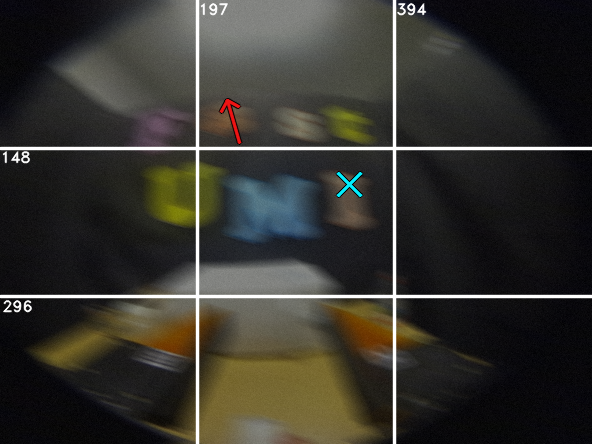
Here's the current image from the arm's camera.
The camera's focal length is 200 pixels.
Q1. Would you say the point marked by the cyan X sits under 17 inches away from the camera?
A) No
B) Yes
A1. A

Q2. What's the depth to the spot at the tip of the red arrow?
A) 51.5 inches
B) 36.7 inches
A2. B

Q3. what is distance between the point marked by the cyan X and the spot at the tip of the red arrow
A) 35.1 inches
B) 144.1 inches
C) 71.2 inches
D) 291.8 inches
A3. A

